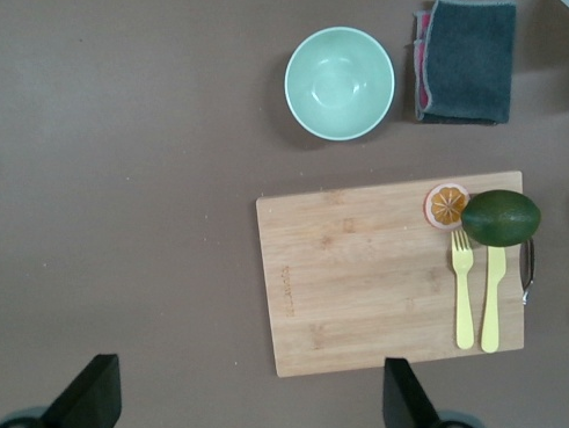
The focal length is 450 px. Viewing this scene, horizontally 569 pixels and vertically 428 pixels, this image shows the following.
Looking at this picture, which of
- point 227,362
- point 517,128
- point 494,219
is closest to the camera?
point 494,219

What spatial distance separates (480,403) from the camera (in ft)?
2.023

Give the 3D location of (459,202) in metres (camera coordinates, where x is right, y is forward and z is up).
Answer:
(0.213, 0.545, 0.014)

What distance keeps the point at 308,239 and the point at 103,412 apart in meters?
0.428

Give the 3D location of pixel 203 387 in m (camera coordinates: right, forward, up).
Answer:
(-0.109, 0.607, -0.234)

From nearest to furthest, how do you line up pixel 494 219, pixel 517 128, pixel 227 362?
pixel 494 219 < pixel 517 128 < pixel 227 362

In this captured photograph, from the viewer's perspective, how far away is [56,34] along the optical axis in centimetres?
51.9

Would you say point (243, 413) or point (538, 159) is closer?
point (538, 159)

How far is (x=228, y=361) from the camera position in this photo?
1.968ft

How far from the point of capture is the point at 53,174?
550 mm

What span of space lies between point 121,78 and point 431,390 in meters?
0.569

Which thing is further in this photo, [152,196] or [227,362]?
[227,362]

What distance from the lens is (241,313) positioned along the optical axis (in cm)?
58.7

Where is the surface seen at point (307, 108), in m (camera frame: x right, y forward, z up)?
(0.027, 0.520, 0.123)

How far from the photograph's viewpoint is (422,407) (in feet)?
0.385

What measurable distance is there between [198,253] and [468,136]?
0.367m

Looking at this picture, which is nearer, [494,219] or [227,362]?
[494,219]

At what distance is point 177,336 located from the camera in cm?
59.3

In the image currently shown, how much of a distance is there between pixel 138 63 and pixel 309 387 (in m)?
0.470

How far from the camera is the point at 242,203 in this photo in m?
0.560

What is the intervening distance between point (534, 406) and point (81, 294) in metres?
0.631

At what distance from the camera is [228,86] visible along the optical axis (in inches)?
21.00

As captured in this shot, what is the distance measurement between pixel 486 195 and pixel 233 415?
1.429 feet
